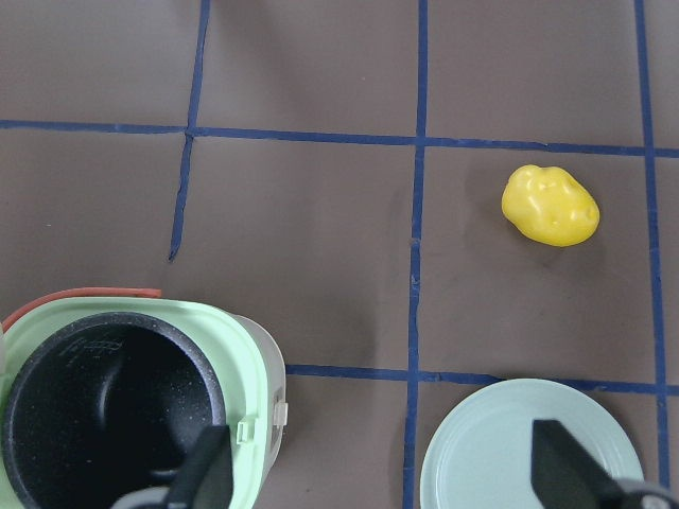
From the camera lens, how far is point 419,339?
1.598 ft

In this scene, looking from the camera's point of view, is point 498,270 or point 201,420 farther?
point 498,270

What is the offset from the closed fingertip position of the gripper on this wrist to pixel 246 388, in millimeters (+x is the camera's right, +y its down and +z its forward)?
(-75, 31, 167)

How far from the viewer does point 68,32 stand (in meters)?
0.551

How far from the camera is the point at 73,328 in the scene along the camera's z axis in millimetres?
323

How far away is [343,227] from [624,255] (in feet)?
0.936

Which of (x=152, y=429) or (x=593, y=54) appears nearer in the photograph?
(x=152, y=429)

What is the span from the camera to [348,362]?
484 millimetres

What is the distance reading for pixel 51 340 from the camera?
0.321 metres

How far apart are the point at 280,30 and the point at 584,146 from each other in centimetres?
35.1

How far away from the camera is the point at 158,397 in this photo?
0.425m

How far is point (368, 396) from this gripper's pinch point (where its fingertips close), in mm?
328

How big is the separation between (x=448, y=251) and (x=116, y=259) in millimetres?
339

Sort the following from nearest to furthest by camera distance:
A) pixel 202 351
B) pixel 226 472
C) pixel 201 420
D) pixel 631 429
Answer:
1. pixel 226 472
2. pixel 202 351
3. pixel 201 420
4. pixel 631 429

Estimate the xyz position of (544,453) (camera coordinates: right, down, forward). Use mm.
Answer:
(56, 55, 137)

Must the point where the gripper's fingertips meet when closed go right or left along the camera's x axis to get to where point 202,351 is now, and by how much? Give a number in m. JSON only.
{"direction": "left", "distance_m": 0.102}

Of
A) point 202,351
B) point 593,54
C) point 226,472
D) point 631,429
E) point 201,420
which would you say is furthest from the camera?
point 593,54

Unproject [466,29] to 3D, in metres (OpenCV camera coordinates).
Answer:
(0.137, -0.249, 0.543)

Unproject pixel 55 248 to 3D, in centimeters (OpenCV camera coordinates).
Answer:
(-29.5, -0.6, 50.8)

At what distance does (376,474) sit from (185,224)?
1.022 feet

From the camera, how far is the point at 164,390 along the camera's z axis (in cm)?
42.5

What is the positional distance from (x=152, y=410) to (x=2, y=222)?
27.1 cm

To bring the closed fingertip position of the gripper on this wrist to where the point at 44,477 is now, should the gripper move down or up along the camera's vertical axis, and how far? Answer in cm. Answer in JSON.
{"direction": "down", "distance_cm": 9.2}

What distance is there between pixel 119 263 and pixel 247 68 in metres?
0.249

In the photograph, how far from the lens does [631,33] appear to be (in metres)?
0.539

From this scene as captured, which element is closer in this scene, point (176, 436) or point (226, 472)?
point (226, 472)

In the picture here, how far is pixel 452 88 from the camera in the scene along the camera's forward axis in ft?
1.743
